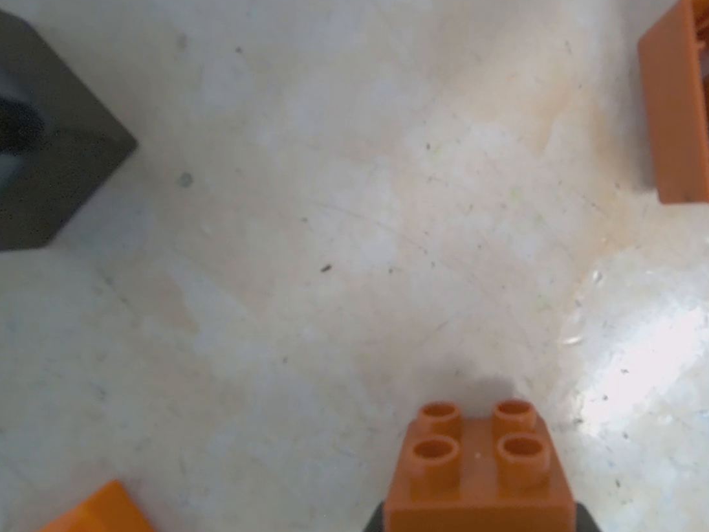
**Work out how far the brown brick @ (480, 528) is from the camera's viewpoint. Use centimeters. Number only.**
6.4

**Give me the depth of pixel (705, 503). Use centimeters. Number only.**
8.4

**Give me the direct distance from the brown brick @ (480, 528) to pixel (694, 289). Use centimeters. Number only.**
6.3

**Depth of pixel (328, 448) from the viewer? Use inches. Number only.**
4.0

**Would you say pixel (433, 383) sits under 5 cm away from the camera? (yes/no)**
No

